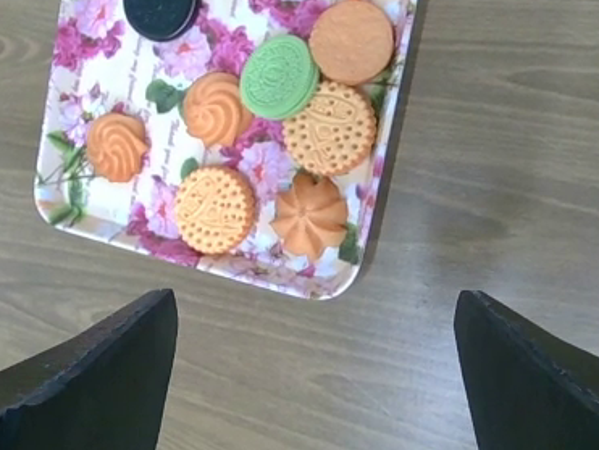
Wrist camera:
| farther one between the surface at x=490, y=257 and the surface at x=180, y=365 | The surface at x=180, y=365 |
| camera-to-surface at x=331, y=287 distance | 13 inches |
| the surface at x=110, y=236 range from camera | 15 inches |
| depth reading for the surface at x=569, y=441 | 3 inches |
| the surface at x=341, y=23 depth estimate | 12 inches |
| camera depth of the surface at x=288, y=325 | 14 inches |
| spatial distance the surface at x=180, y=365 to the surface at x=569, y=441 | 12 inches |
